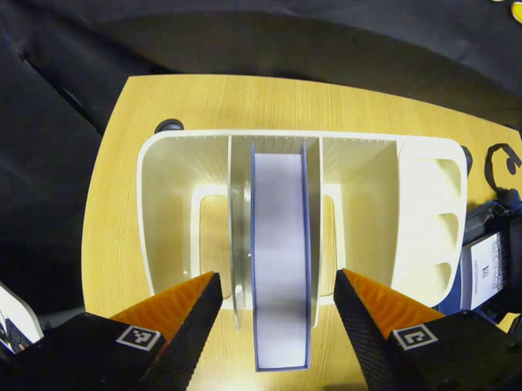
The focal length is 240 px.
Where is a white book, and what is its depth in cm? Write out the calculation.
Position in the image: (279, 175)
Endpoints: (251, 260), (309, 259)
Size in the image = sqrt((309 - 251)^2 + (260 - 259)^2) = 58 px
Real size ≈ 3.2 cm
Distance from the camera = focal length * real size / size in the image = 240 * 3.2 / 58 = 13.2 cm
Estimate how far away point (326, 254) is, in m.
0.352
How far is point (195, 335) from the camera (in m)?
0.086
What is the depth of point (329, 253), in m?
0.353
